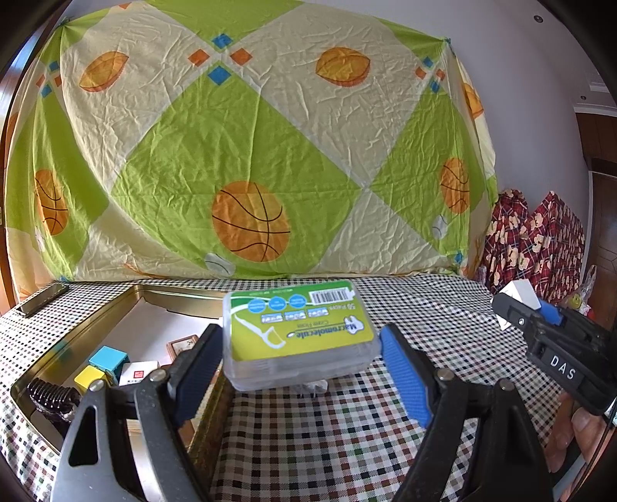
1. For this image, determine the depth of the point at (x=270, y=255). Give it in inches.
That's 18.6 inches.
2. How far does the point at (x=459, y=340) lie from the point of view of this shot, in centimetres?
About 29.4 centimetres.
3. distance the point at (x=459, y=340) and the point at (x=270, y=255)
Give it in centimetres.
Just about 38.3 centimetres.
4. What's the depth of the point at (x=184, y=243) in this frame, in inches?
Estimated at 17.1 inches.
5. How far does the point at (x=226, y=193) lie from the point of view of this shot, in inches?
16.4 inches or so.
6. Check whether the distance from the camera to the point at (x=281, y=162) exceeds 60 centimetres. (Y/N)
N.
